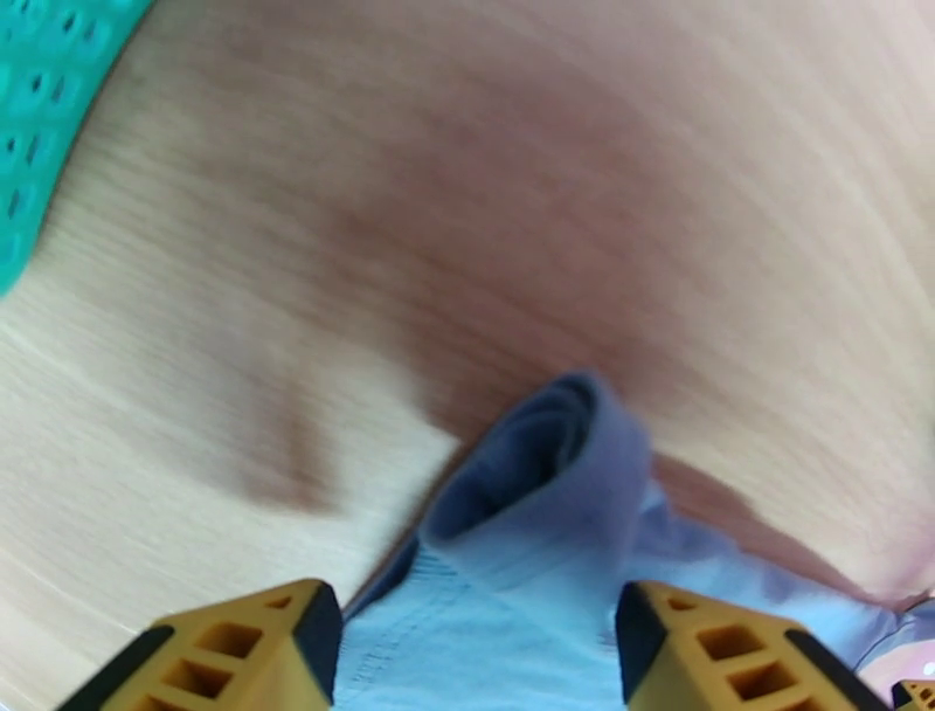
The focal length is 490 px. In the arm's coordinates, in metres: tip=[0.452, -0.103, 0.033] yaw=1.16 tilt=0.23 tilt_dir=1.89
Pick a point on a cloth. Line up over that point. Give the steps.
Cloth: at (489, 613)
Where the gripper would land: (465, 538)
Gap right in the picture: about 0.006 m
Gap up in the picture: about -0.025 m
Picture right, in the arm's axes = (cos(yaw), sin(yaw)) = (cos(1.16), sin(1.16)) = (0.399, 0.917)
Picture up, in the arm's axes = (-sin(yaw), cos(yaw)) = (-0.917, 0.399)
Move = gap right * picture right + gap up * picture up = 0.006 * (0.399, 0.917) + (-0.025) * (-0.917, 0.399) = (0.025, -0.004) m
New position = tip + move = (0.452, -0.103) + (0.025, -0.004) = (0.477, -0.107) m
Distance to move = sqrt(0.025^2 + (-0.004)^2) = 0.025 m
Lined up to begin with (within 0.02 m)? 0.025 >= 0.02, so no
